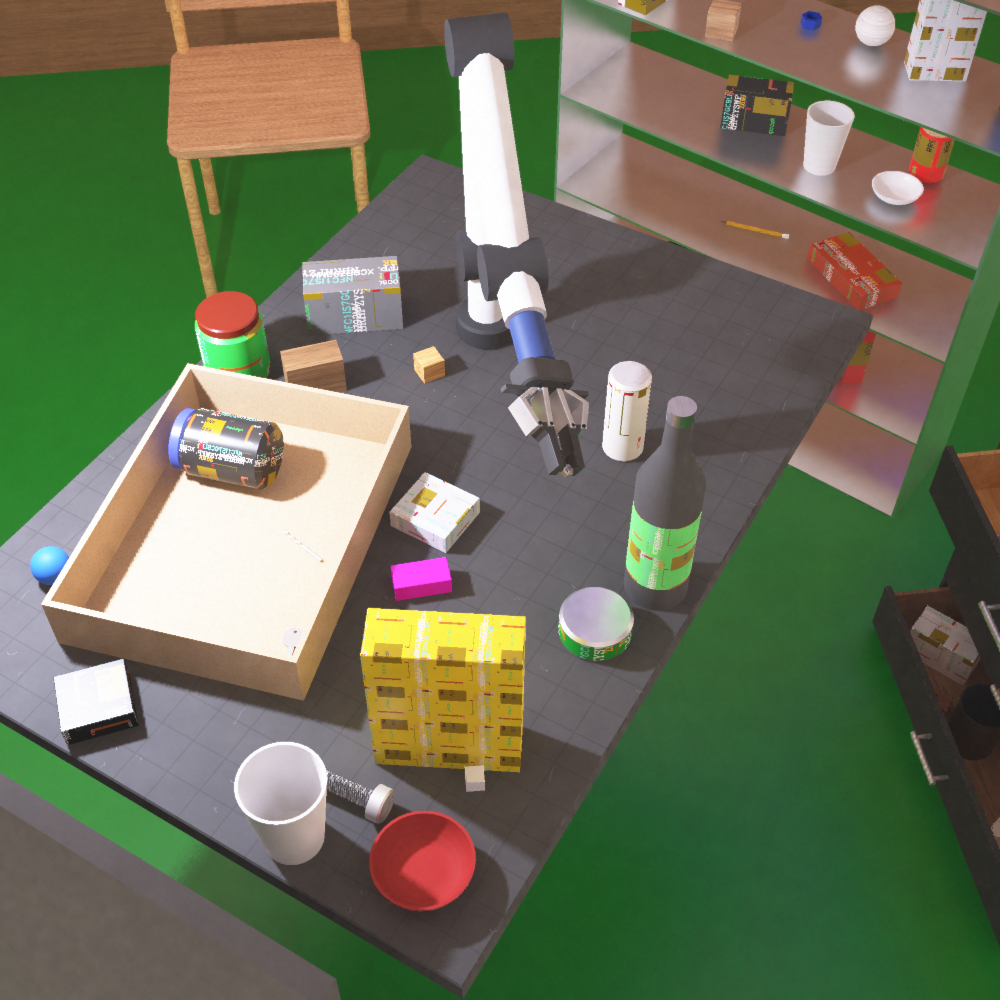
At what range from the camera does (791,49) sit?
2.329 m

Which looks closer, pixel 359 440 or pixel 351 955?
pixel 359 440

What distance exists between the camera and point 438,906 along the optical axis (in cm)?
129.4

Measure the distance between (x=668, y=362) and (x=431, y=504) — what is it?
426 millimetres

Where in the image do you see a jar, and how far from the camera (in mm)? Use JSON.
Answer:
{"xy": [226, 447], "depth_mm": 1623}

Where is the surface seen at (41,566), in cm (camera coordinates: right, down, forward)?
(-53.5, 7.8, 155.1)

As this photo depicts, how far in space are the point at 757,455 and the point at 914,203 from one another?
92.8cm

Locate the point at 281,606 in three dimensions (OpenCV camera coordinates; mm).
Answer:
(-256, 125, 1560)

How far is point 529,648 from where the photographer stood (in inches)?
60.07

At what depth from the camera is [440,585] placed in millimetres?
1563

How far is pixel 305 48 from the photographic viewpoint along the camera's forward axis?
3.125 m

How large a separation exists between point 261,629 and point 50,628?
0.805 ft

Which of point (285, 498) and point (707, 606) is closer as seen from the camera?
point (285, 498)

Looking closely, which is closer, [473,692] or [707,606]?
[473,692]

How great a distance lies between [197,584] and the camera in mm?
1581

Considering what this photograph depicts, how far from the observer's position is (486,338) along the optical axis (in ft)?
6.014

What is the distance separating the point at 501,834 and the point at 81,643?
531 mm

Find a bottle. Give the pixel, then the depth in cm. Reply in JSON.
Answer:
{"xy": [666, 515], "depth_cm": 143.1}

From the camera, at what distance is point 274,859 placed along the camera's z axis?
4.438 ft
